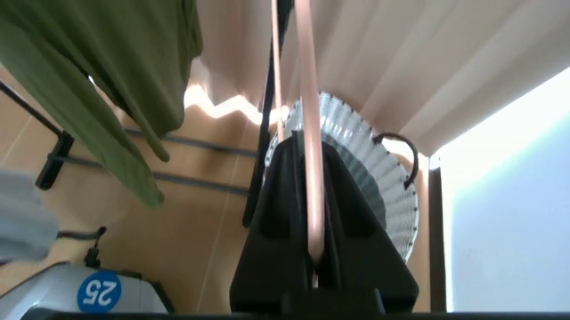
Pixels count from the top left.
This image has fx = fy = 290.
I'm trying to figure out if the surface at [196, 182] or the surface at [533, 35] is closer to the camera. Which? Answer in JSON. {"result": "surface at [533, 35]"}
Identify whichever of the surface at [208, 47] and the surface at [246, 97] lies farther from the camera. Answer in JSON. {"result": "surface at [246, 97]"}
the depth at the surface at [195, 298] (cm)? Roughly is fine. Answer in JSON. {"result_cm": 91}
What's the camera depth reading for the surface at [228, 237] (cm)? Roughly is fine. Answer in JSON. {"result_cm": 99}
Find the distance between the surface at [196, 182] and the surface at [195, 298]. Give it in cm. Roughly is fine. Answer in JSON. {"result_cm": 38}
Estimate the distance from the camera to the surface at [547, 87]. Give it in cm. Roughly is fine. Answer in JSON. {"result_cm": 78}
